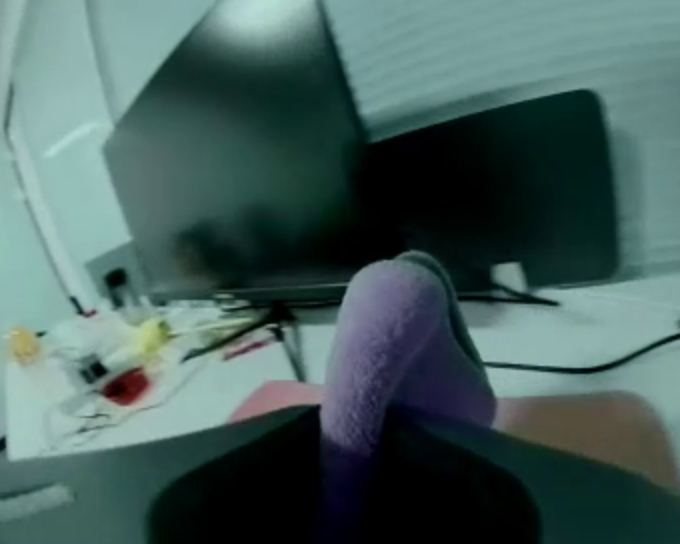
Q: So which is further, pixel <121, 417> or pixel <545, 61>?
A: pixel <121, 417>
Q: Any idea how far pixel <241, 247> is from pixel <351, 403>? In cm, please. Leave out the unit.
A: 36.6
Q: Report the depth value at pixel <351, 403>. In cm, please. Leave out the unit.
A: 9.0
